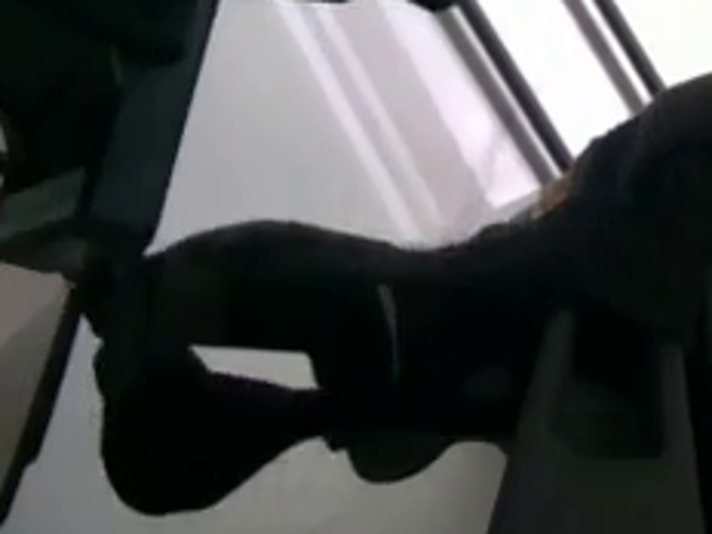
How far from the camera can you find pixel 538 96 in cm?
98.5

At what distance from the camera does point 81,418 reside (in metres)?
0.857

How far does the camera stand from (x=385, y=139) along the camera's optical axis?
0.941 m

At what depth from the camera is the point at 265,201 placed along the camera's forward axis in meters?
0.912

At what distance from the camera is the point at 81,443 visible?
856mm

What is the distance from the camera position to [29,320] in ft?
2.023

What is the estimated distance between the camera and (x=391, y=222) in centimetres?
93.8

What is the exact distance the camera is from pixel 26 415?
2.024 ft

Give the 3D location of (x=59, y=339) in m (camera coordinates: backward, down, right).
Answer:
(-0.621, 0.039, -0.162)

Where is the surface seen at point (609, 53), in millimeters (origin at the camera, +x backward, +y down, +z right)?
(-1010, -223, 265)

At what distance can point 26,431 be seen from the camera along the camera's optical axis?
618 mm

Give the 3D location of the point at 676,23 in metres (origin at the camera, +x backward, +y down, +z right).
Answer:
(-1.038, -0.267, 0.350)
